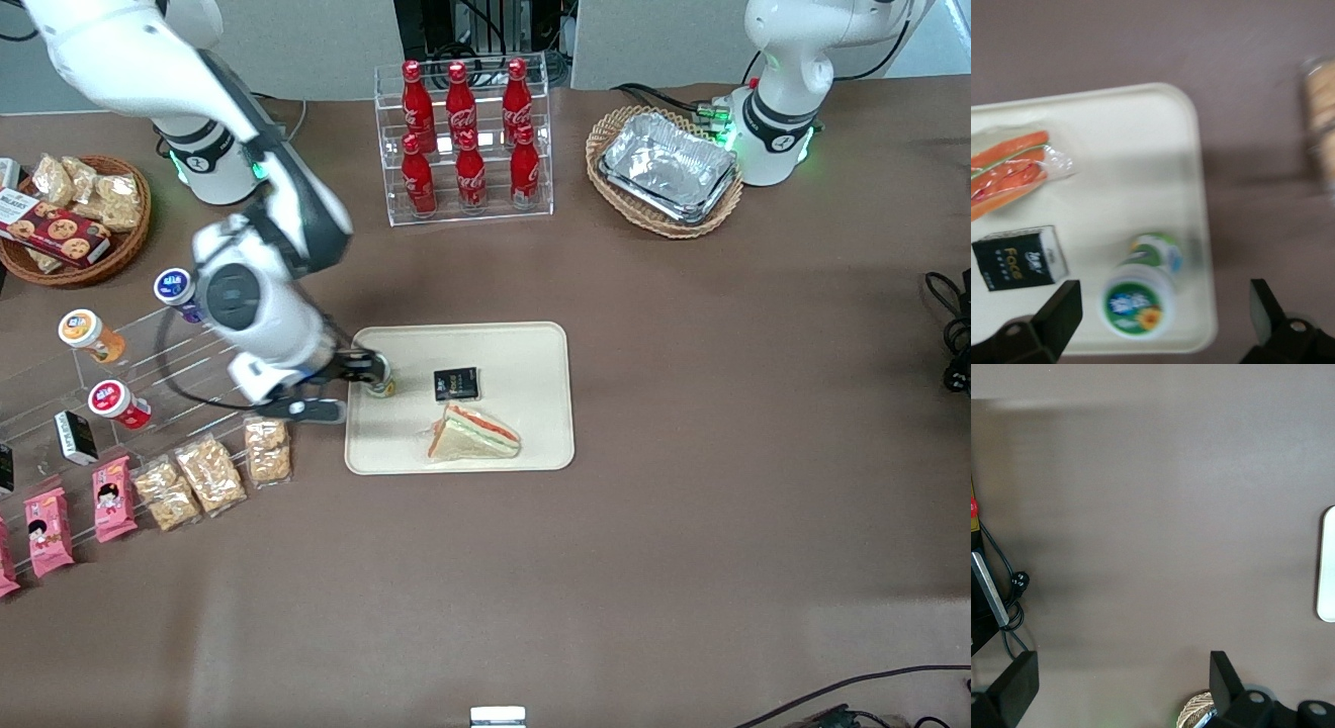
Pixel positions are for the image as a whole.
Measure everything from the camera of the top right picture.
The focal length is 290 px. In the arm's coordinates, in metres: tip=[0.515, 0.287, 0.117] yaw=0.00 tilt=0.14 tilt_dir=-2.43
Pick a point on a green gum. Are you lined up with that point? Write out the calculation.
Green gum: at (1139, 298)
Spot straight below the gripper: (1191, 210)
Gap right in the picture ~ -0.022 m
Gap up in the picture ~ -0.022 m
Picture right, in the arm's axes = (cos(yaw), sin(yaw)) = (cos(0.00), sin(0.00)) = (1.000, 0.000)
Picture up, in the arm's axes = (-sin(yaw), cos(yaw)) = (0.000, 1.000)
Move = gap right * picture right + gap up * picture up = -0.022 * (1.000, 0.000) + (-0.022) * (0.000, 1.000) = (-0.022, -0.022) m
Goal = tip + move = (0.515, 0.287) + (-0.022, -0.022) = (0.493, 0.265) m
Length of the move = sqrt((-0.022)**2 + (-0.022)**2) = 0.031 m
Lined up (within 0.02 m)? 0.031 >= 0.02, so no
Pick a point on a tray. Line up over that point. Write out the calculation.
Tray: at (1131, 151)
Spot straight below the gripper: (1191, 210)
Gap right in the picture ~ -0.054 m
Gap up in the picture ~ 0.055 m
Picture right, in the arm's axes = (cos(yaw), sin(yaw)) = (cos(0.00), sin(0.00)) = (1.000, 0.000)
Picture up, in the arm's axes = (-sin(yaw), cos(yaw)) = (0.000, 1.000)
Move = gap right * picture right + gap up * picture up = -0.054 * (1.000, 0.000) + 0.055 * (0.000, 1.000) = (-0.054, 0.055) m
Goal = tip + move = (0.515, 0.287) + (-0.054, 0.055) = (0.461, 0.342) m
Length of the move = sqrt((-0.054)**2 + 0.055**2) = 0.077 m
Already lined up (within 0.02 m)? 0.077 >= 0.02, so no
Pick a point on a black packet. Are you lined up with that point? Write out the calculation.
Black packet: at (1018, 257)
Spot straight below the gripper: (1191, 210)
Gap right in the picture ~ -0.159 m
Gap up in the picture ~ -0.039 m
Picture right, in the arm's axes = (cos(yaw), sin(yaw)) = (cos(0.00), sin(0.00)) = (1.000, 0.000)
Picture up, in the arm's axes = (-sin(yaw), cos(yaw)) = (0.000, 1.000)
Move = gap right * picture right + gap up * picture up = -0.159 * (1.000, 0.000) + (-0.039) * (0.000, 1.000) = (-0.159, -0.039) m
Goal = tip + move = (0.515, 0.287) + (-0.159, -0.039) = (0.356, 0.248) m
Length of the move = sqrt((-0.159)**2 + (-0.039)**2) = 0.164 m
Lined up (within 0.02 m)? 0.164 >= 0.02, so no
